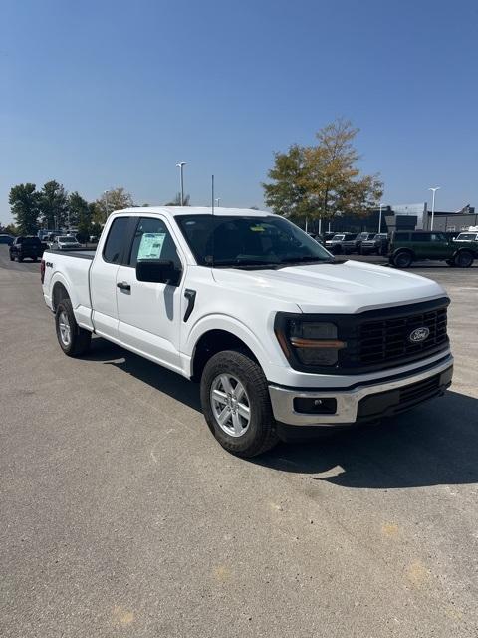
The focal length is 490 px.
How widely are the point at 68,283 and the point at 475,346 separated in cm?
598

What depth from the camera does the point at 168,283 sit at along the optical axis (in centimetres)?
432

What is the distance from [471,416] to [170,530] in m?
3.09

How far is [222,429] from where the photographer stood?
3836 mm

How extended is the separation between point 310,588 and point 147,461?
1.69m

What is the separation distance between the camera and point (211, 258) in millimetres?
4211

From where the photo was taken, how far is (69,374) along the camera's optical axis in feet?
19.6

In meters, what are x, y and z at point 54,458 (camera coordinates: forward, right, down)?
(3.78, -1.42, 1.07)

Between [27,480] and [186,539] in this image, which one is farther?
[27,480]

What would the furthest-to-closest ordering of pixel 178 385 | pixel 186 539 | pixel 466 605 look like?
1. pixel 178 385
2. pixel 186 539
3. pixel 466 605

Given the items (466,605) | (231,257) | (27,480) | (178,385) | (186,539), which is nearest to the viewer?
(466,605)

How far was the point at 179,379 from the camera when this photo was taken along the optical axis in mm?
5730

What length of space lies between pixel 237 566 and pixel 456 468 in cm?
191

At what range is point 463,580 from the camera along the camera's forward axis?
8.13ft

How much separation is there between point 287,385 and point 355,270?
1.51 metres

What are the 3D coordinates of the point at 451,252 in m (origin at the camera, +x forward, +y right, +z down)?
(25.06, 10.83, -3.37)

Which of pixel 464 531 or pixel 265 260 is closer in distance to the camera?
pixel 464 531

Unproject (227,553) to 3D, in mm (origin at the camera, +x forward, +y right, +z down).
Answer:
(2676, -62, 1275)

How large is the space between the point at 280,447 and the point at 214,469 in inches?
24.8

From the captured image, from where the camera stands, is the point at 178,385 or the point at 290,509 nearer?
the point at 290,509

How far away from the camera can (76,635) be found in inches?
84.0

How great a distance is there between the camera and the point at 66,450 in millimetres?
3912

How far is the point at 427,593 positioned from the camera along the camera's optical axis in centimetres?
239
